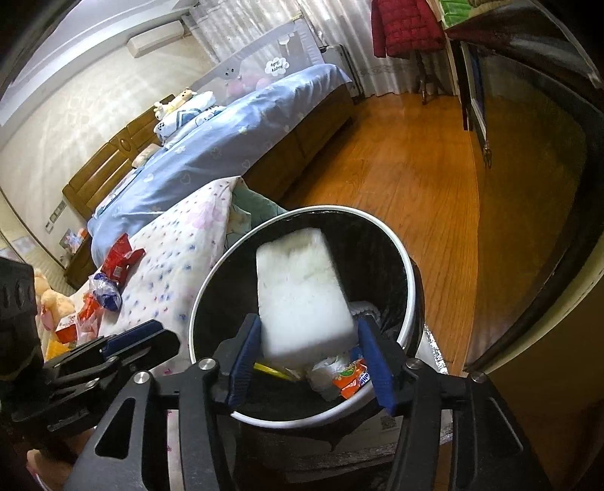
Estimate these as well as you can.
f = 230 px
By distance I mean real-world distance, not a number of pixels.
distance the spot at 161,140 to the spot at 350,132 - 156.1 centimetres
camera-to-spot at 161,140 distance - 151.0 centimetres
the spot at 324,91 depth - 115.3 centimetres
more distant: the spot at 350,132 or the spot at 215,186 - The spot at 350,132
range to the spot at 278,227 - 24.6 centimetres
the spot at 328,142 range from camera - 139.9 centimetres
